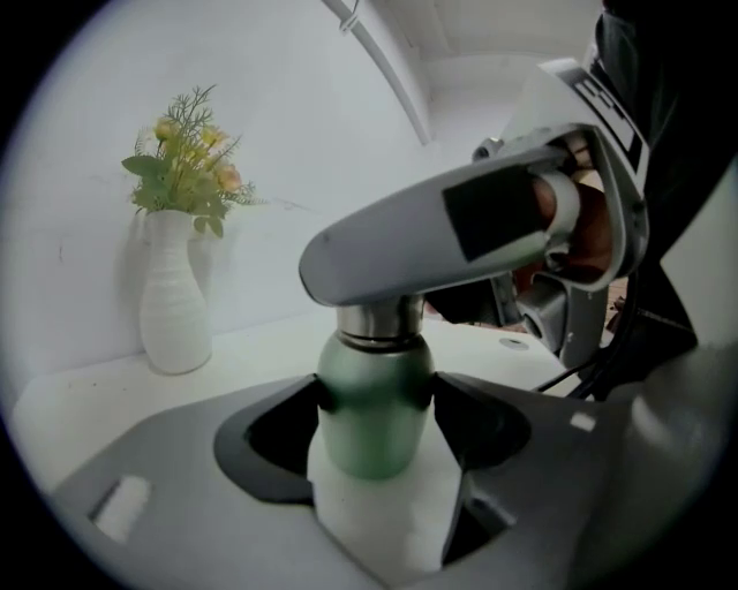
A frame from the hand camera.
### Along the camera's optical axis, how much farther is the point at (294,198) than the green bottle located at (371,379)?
306 mm

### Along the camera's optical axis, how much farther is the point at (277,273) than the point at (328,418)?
288 mm

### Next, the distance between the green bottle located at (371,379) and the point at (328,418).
49 mm

